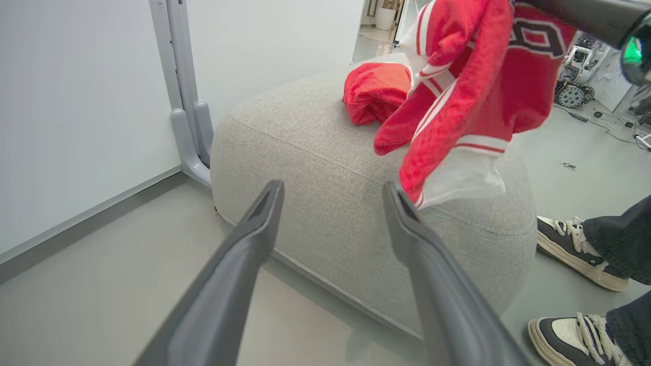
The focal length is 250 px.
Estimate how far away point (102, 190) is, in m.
0.53
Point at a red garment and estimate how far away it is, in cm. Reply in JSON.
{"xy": [378, 82], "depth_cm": 34.6}
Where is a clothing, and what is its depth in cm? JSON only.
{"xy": [484, 52], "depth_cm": 15.6}
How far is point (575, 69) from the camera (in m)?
2.21
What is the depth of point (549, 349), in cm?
46.3
